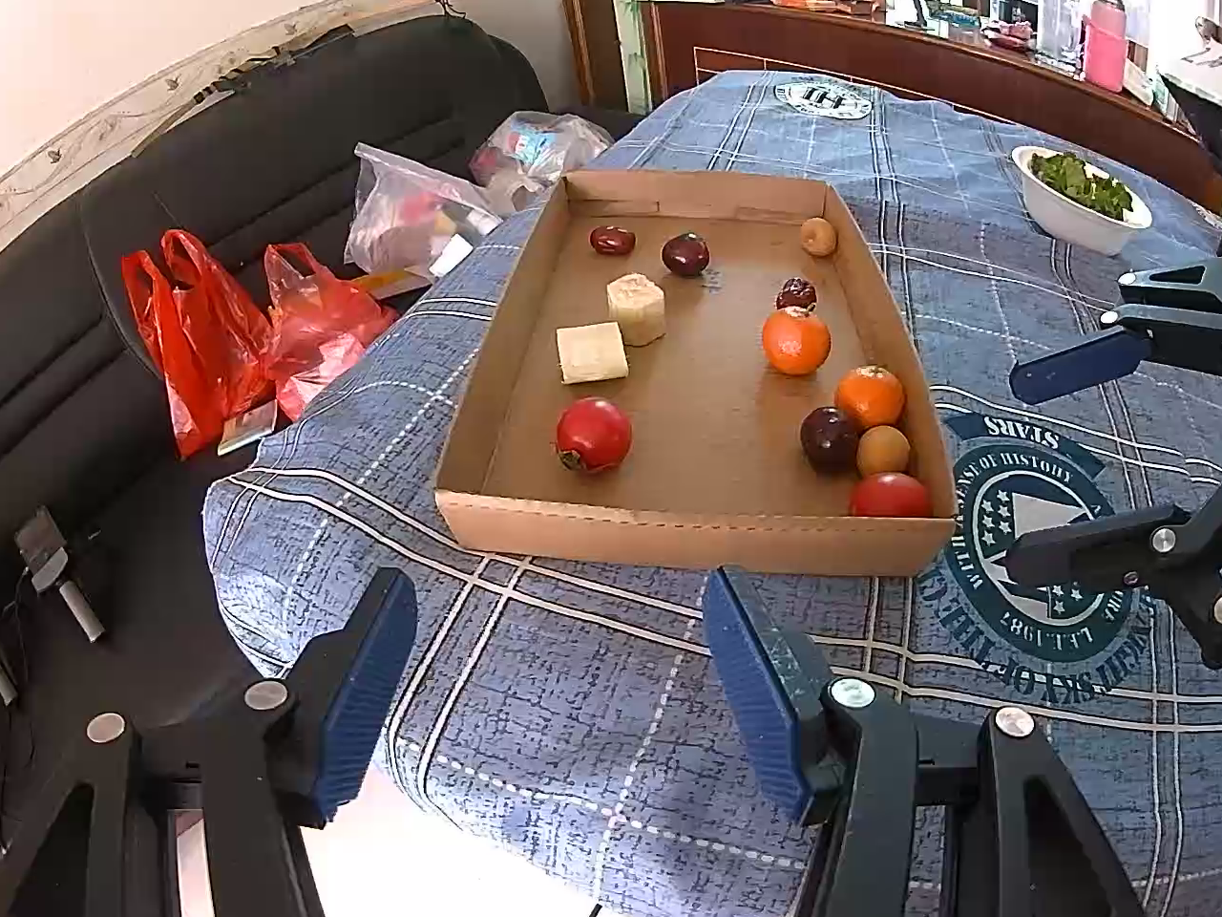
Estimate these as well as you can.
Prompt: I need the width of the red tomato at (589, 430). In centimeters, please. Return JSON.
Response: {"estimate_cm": 3.3}

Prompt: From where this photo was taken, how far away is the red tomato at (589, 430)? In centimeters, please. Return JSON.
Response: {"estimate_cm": 24.4}

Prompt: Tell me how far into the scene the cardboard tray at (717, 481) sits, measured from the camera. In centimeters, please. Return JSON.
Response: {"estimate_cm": 24.7}

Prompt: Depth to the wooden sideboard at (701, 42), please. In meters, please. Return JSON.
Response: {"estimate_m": 1.032}

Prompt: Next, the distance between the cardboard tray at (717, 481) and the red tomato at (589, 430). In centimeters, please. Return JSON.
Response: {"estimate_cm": 6.0}

